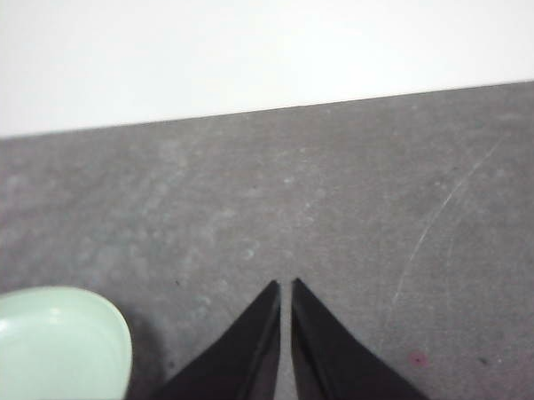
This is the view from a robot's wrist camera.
Operator: Tell me the horizontal and vertical moves to align the end effector with the plate at pixel <55, 345>.
Robot: Left: 0.168 m, down: 0.136 m
Operator: Find the distance between the plate at pixel <55, 345> and the camera.
Robot: 0.295 m
